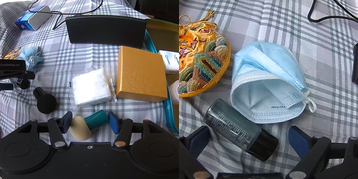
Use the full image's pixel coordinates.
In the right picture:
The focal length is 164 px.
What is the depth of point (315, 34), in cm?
21.5
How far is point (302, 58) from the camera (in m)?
0.198
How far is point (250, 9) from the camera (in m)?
0.214
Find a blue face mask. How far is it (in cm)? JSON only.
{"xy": [268, 80], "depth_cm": 13.9}
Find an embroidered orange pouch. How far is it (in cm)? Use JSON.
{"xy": [190, 62], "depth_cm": 13.0}
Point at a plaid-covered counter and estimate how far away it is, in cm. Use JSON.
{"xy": [290, 16], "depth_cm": 21.8}
